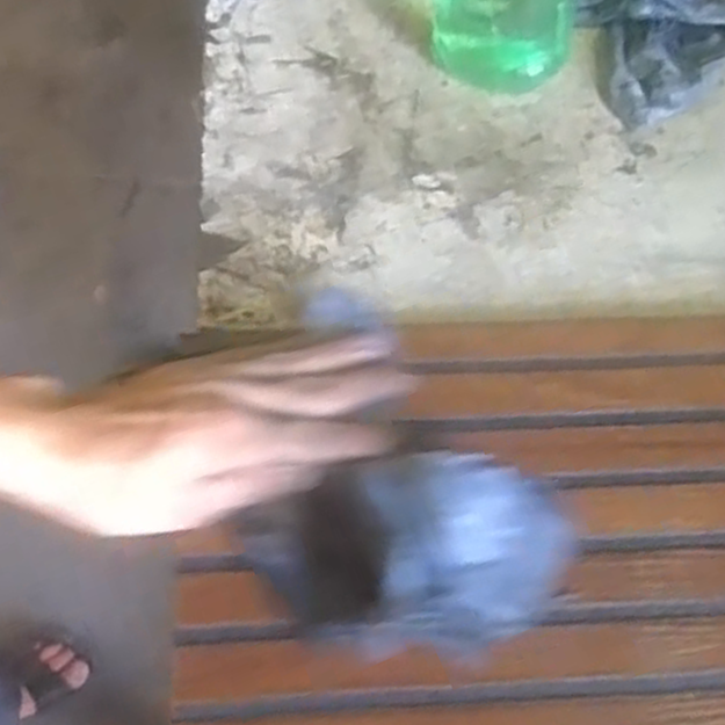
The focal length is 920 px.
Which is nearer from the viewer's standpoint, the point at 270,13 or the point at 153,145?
the point at 270,13

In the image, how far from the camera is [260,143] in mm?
555

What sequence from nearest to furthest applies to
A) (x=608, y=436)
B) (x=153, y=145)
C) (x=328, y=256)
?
(x=608, y=436) → (x=328, y=256) → (x=153, y=145)

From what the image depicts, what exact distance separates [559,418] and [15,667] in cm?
94.0

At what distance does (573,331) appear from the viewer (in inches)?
19.91

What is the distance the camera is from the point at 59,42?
67.02 inches

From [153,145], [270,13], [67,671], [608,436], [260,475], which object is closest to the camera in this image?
[260,475]

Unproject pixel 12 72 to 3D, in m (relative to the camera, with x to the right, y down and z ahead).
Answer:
(-0.660, -0.547, 1.685)

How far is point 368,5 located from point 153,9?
1.246 meters

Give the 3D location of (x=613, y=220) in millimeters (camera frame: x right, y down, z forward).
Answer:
(148, -84, 547)

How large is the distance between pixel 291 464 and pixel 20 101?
1.481m

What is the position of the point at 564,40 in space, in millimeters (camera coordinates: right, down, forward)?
(122, -195, 554)

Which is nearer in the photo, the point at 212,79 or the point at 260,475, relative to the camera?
the point at 260,475

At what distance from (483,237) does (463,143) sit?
0.068 metres

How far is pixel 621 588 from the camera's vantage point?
442 mm

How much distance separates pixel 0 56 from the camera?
1.698 metres

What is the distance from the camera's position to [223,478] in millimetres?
410

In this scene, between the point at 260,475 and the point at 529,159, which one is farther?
the point at 529,159

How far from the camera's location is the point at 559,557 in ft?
1.442

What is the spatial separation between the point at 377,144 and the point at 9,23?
1.447m

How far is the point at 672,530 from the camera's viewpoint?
1.500 feet

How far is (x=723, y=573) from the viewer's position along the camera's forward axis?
450mm

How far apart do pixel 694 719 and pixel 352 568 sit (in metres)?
0.167
